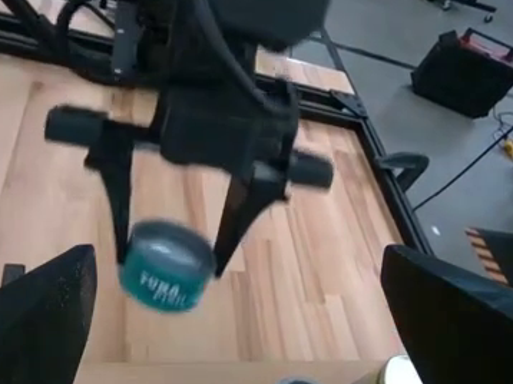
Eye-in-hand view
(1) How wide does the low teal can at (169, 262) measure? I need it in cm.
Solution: roughly 5.6 centimeters
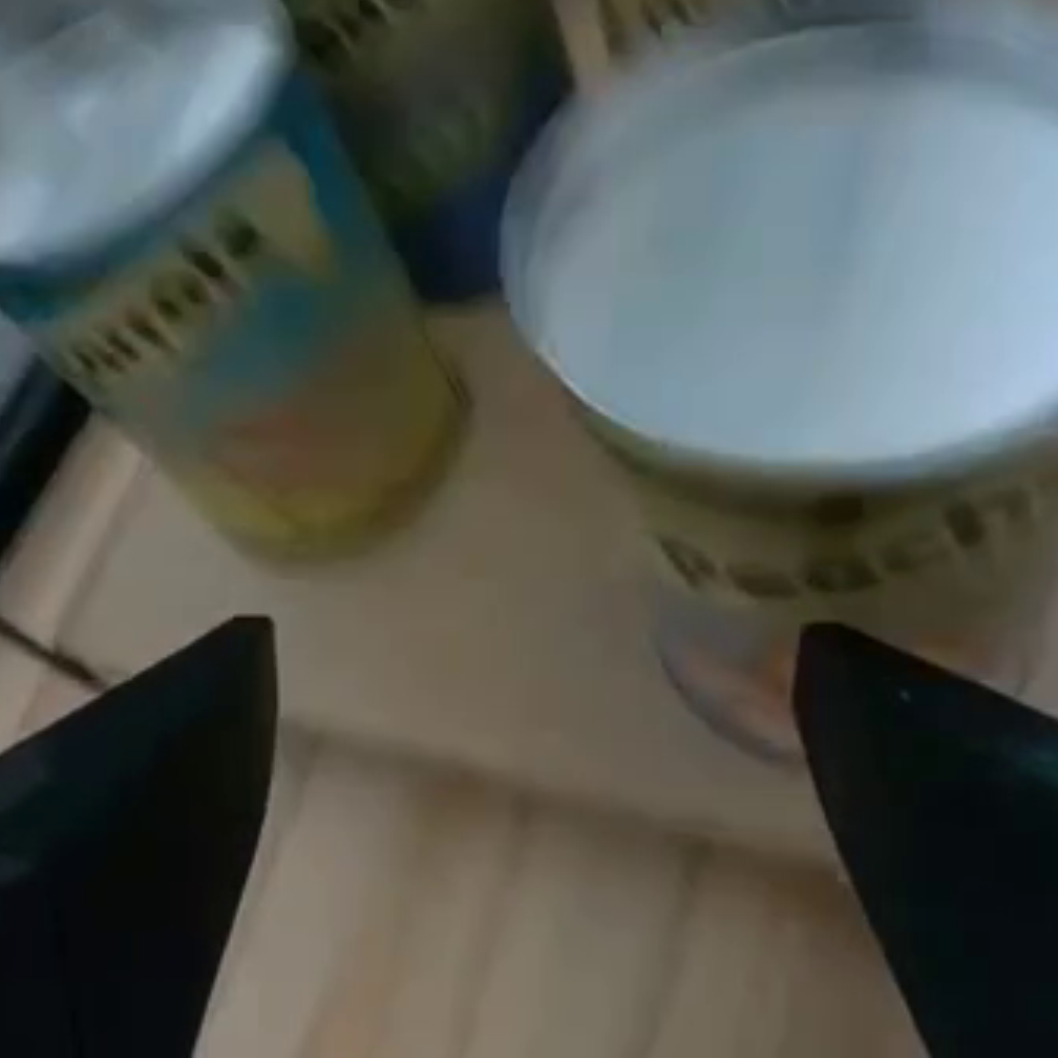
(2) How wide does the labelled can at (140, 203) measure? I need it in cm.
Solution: roughly 5.9 centimeters
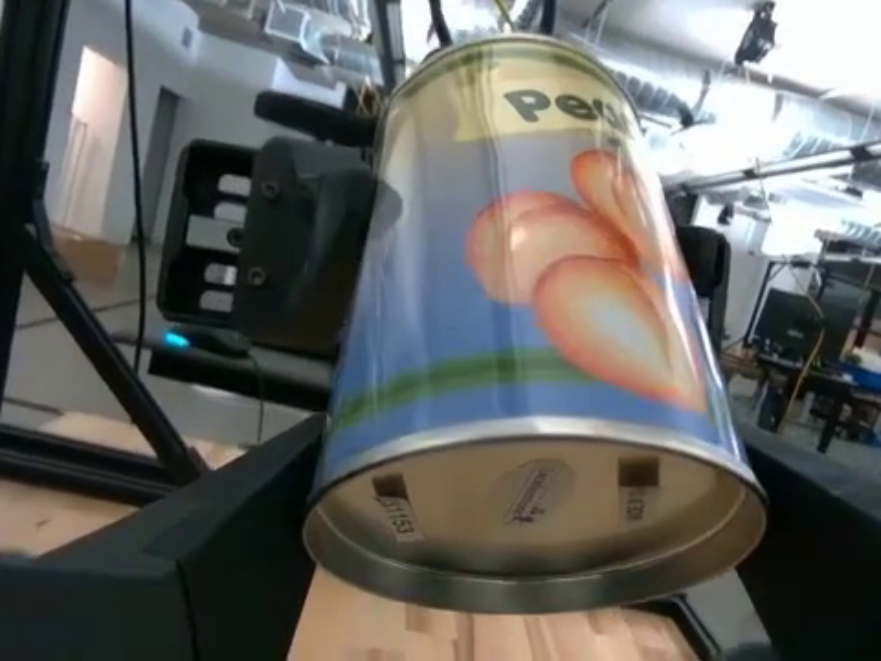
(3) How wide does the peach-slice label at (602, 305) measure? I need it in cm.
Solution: roughly 2.5 centimeters
